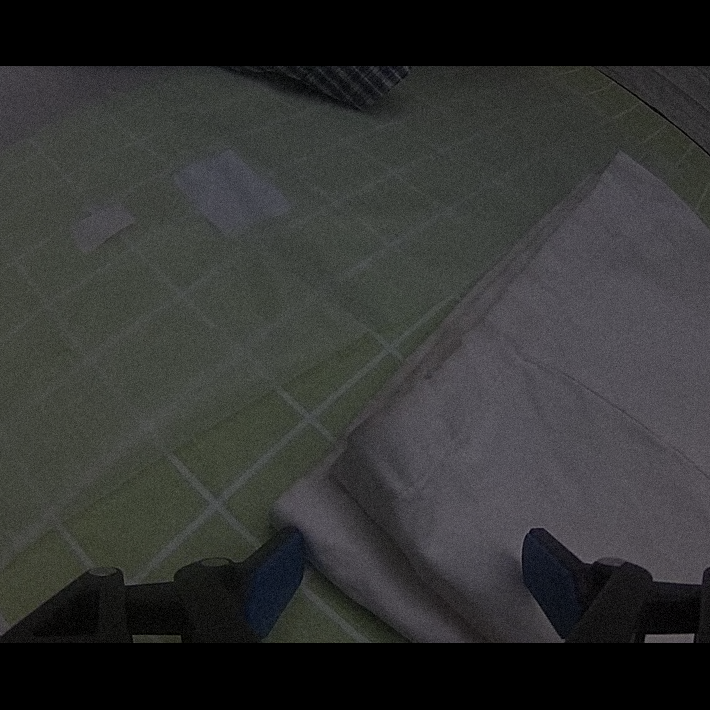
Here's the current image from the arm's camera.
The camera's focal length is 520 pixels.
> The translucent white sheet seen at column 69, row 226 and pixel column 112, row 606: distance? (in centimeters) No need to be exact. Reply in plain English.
Roughly 20 centimetres in a straight line.
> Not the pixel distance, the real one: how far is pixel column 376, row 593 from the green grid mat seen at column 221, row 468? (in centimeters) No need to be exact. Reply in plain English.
It comes to 7 centimetres.
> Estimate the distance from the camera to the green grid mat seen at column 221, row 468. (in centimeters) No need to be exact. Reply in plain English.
17 centimetres.
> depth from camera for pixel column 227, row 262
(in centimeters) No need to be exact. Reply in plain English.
Maybe 22 centimetres.
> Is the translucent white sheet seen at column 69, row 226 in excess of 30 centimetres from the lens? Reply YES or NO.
NO
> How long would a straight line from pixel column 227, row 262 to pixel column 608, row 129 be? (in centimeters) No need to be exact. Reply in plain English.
My estimate is 37 centimetres.
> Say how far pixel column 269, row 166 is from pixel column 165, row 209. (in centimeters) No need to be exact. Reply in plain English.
It comes to 6 centimetres.
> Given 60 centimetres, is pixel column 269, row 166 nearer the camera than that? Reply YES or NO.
YES
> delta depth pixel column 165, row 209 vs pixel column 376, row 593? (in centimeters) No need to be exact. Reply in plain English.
Depth difference is 9 centimetres.
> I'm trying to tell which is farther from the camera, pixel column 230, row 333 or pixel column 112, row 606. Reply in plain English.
Pixel column 230, row 333 is the farther one.
